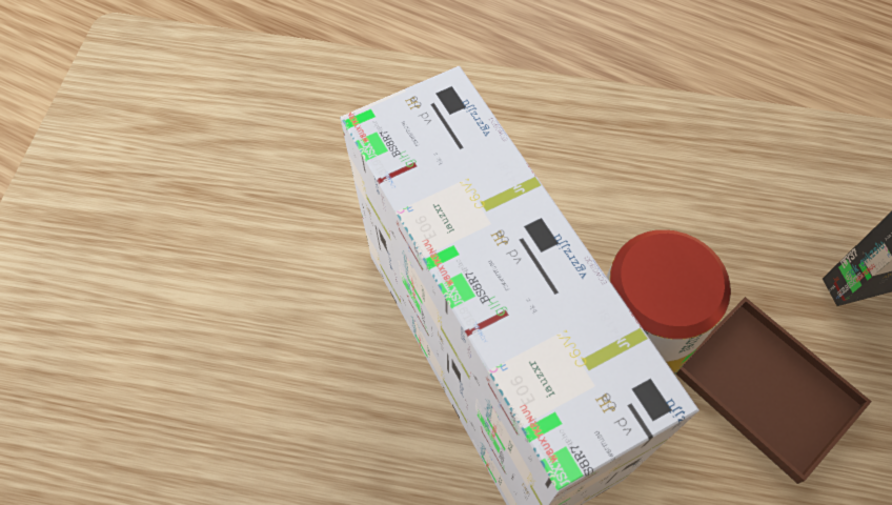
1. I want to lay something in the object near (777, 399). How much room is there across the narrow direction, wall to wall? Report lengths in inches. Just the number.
2.4
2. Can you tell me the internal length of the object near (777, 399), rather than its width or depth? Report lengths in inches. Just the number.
3.3
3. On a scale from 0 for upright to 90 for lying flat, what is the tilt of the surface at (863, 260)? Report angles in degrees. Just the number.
0
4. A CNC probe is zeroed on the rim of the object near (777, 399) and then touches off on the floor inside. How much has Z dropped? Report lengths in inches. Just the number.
0.3
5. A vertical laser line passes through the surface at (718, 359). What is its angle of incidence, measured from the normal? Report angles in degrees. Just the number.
0
